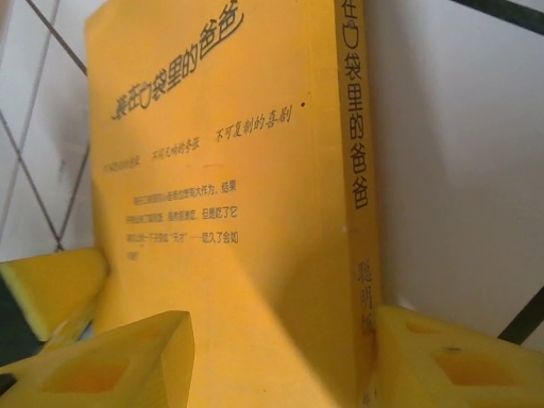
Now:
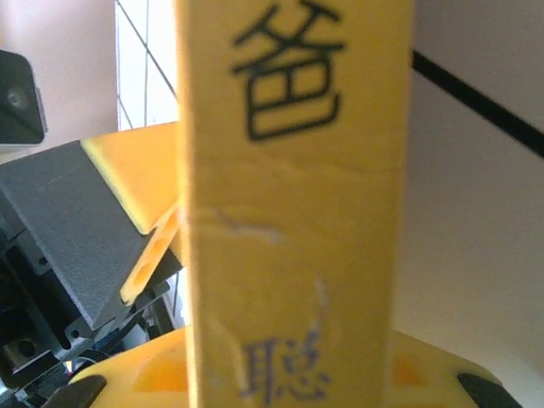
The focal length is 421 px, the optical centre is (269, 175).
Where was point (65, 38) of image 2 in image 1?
out of view
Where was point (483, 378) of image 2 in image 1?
on the gripper
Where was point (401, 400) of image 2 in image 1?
on the gripper
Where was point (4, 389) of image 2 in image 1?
out of view
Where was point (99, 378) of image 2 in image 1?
on the gripper
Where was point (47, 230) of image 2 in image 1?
out of view
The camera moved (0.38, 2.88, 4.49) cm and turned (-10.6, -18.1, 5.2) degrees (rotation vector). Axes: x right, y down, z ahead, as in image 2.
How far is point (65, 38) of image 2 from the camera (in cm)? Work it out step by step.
Match in image 1: out of view, so can't triangulate
Depth by eye ≈ 40.5 cm
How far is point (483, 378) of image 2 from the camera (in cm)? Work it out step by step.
Match in image 1: it moves with the camera, so can't triangulate
Depth by eye ≈ 6.1 cm
